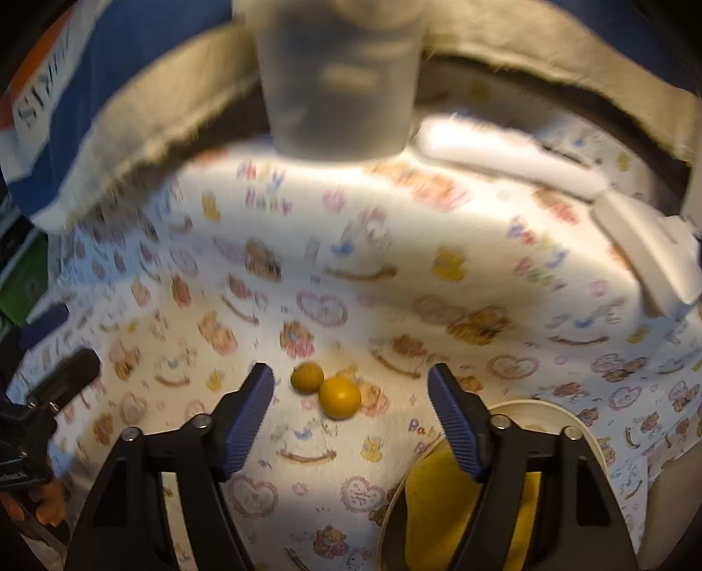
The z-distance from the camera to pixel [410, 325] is 15.2 centimetres.
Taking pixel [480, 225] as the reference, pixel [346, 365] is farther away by 10.2 centimetres.
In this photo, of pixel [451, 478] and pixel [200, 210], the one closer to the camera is pixel [451, 478].
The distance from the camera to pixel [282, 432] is 17.0 centimetres.
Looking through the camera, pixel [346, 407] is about 16.7 centimetres away.
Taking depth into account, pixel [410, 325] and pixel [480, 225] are 7.4 centimetres apart.
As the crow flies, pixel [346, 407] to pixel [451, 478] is 8.8 centimetres.
